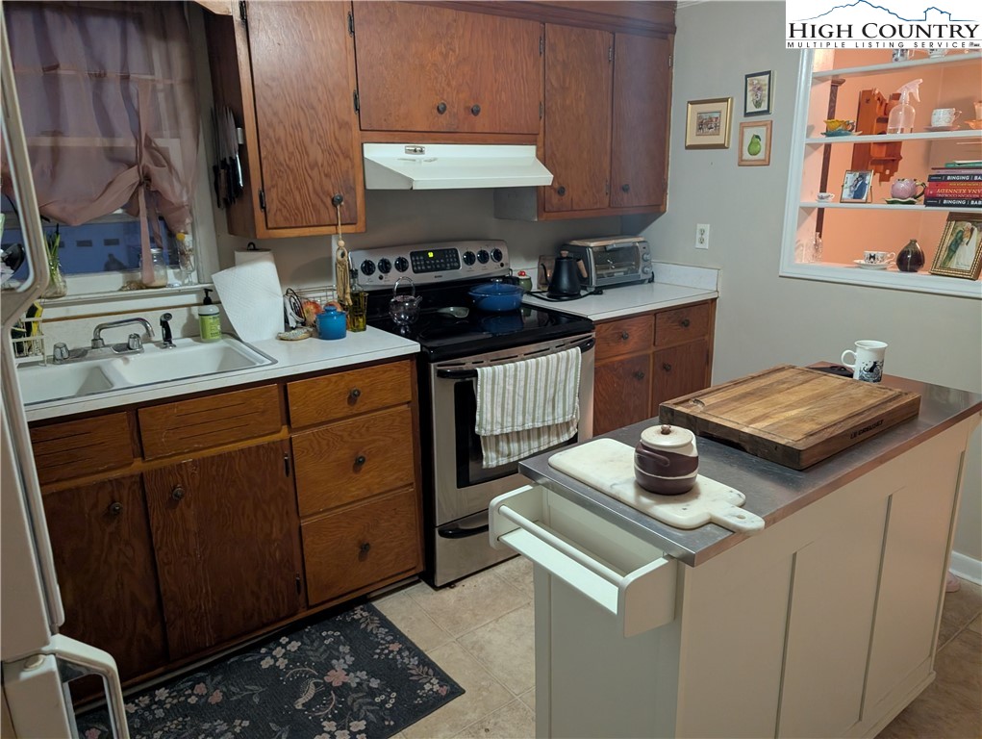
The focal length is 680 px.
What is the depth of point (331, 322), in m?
2.322
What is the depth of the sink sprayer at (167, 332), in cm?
227.0
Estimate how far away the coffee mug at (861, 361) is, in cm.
182.4
